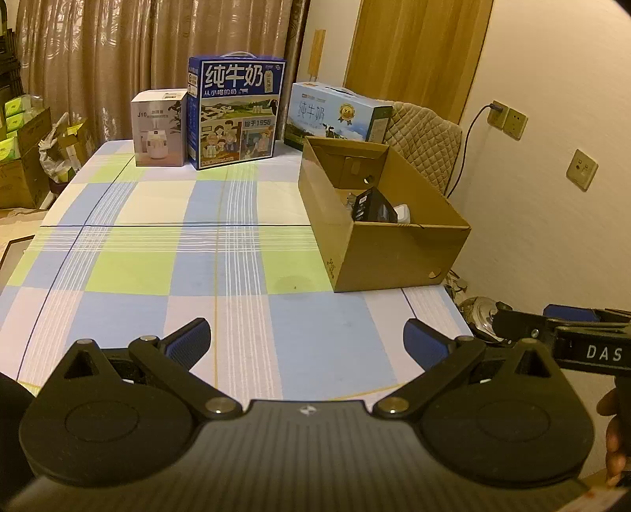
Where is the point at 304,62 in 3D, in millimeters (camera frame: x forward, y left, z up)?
(1272, 18, 942)

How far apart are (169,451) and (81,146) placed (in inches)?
54.18

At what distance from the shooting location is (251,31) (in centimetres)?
123.2

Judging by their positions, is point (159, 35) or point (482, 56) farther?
point (159, 35)

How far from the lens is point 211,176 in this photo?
65.7cm

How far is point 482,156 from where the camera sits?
0.88 m

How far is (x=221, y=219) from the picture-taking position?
54.4cm

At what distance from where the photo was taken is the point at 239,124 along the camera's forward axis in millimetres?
659

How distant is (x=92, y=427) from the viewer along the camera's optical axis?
4.1cm

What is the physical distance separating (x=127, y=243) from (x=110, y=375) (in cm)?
46.8

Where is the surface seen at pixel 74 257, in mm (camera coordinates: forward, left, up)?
(393, 405, -13)

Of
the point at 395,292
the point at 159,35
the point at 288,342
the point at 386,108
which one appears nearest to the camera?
the point at 288,342

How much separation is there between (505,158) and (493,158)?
0.05 meters

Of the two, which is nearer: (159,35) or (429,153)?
(429,153)

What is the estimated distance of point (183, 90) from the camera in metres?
0.61

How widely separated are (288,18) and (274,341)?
5.132 feet

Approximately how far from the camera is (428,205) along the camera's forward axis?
1.720ft

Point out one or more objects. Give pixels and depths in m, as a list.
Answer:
- checked tablecloth [245,236]: 0.515 m
